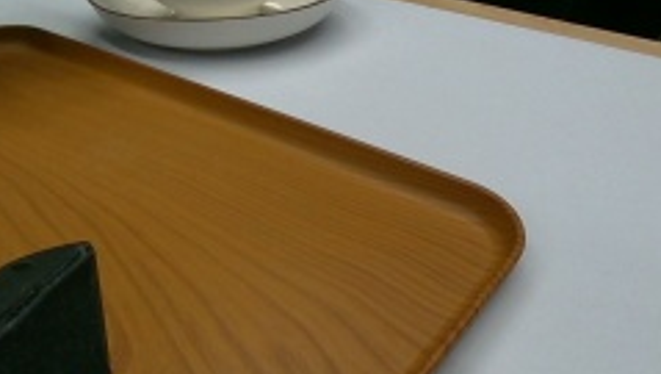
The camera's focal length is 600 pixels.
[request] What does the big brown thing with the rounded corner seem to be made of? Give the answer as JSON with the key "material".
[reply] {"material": "wood, or a wood-grain finish"}
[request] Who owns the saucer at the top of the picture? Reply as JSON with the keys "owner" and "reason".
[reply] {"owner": null, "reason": "The photo doesn't show who it belongs to, so I can't tell."}
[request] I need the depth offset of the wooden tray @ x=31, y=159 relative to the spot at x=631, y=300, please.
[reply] 6.8 cm.
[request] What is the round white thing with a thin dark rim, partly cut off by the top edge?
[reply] A saucer or shallow dish
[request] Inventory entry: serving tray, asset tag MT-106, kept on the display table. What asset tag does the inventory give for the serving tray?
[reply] MT-106
